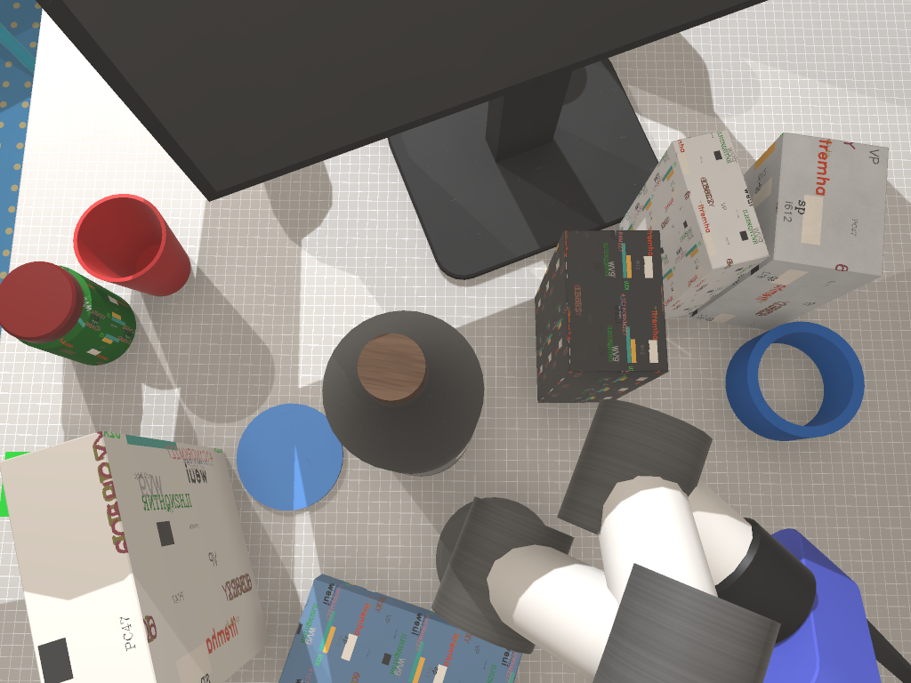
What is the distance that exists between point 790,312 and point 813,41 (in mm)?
294

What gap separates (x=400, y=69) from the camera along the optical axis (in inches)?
17.62

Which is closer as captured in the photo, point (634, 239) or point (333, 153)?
point (634, 239)

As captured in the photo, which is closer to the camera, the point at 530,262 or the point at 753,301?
the point at 753,301

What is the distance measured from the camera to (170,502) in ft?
1.567

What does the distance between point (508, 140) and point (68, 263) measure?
40.2cm

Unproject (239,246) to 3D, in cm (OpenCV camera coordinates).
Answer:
(-19.2, -8.4, 66.0)

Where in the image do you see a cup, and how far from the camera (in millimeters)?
(131,245), 638 millimeters

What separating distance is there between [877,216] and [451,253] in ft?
1.064

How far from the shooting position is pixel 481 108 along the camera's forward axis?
676mm

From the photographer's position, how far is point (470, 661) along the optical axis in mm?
559

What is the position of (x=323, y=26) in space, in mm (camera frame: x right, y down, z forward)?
(-68, -163, 382)

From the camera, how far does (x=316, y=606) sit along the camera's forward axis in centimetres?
56.7

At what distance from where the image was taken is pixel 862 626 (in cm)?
46.3

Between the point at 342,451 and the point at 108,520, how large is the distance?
0.242m

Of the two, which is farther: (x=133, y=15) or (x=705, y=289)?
(x=705, y=289)

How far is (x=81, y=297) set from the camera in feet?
1.811

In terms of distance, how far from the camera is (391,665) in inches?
22.00
